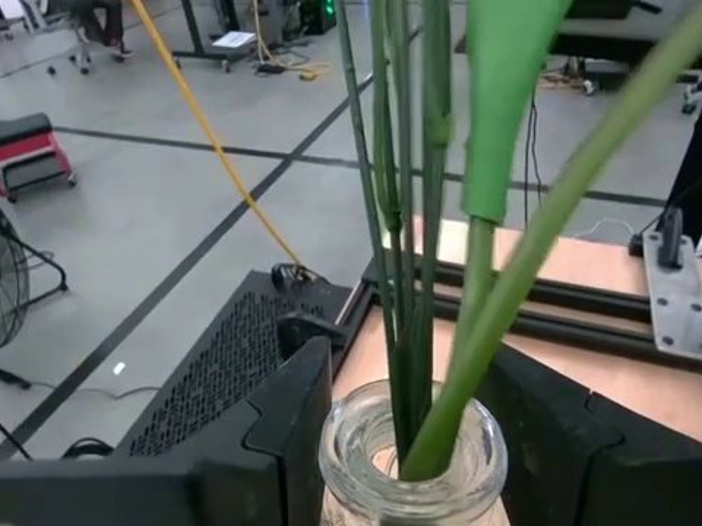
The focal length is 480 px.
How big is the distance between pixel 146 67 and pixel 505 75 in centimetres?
488.1

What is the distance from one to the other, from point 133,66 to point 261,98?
5.687ft

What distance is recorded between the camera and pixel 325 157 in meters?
2.642

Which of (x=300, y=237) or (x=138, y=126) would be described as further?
(x=138, y=126)

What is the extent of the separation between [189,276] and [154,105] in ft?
6.967

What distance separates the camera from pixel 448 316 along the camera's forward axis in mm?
494

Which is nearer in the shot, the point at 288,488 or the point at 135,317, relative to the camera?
the point at 288,488

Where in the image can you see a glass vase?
(414,501)

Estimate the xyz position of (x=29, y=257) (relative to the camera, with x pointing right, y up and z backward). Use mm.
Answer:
(-1401, 22, -2054)

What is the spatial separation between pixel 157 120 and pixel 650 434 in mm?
3663

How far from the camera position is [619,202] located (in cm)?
206.6

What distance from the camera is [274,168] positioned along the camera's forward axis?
2610 millimetres

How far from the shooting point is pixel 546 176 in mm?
2268

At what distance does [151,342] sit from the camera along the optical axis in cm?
167.7

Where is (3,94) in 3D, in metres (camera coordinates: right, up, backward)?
(-2.971, 1.444, -4.032)

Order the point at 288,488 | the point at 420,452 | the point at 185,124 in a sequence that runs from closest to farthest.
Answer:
the point at 288,488
the point at 420,452
the point at 185,124

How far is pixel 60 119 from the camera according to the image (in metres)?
3.486

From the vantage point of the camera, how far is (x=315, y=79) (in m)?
3.597
